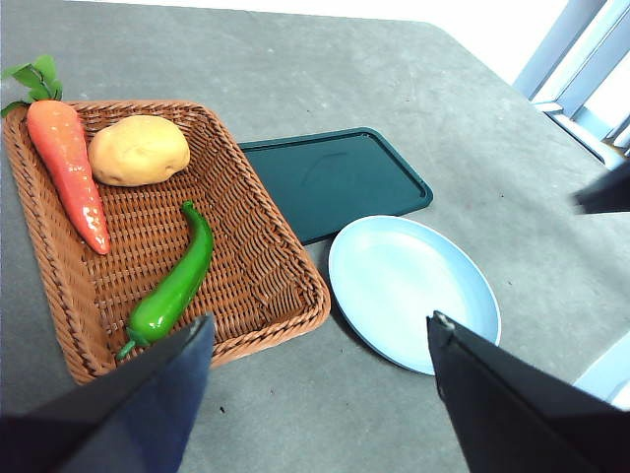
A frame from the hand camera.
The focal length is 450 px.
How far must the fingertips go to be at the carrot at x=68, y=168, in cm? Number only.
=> 35
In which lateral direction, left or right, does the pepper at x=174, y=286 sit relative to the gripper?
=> left
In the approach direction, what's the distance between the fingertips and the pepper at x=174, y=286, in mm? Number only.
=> 217
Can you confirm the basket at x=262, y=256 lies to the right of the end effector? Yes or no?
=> no
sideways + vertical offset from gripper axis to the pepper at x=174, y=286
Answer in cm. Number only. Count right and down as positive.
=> -12, 9
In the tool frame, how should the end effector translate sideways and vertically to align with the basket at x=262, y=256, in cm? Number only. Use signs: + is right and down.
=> -6, 9
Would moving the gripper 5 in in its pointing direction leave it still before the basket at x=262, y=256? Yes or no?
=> yes
